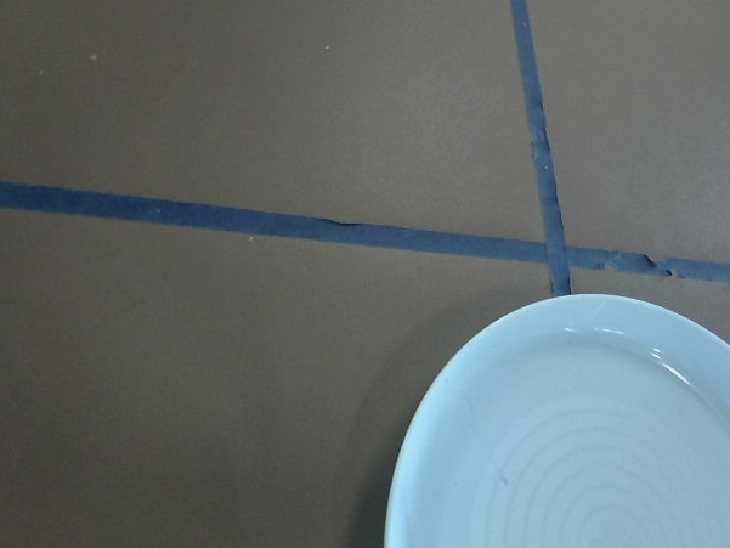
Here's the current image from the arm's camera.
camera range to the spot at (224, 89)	9.1 inches
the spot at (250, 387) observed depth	7.5 inches
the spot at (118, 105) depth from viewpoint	8.5 inches
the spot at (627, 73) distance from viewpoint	11.7 inches
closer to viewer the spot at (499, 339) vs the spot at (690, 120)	the spot at (499, 339)
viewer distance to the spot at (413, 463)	7.2 inches
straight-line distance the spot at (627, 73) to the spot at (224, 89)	8.2 inches
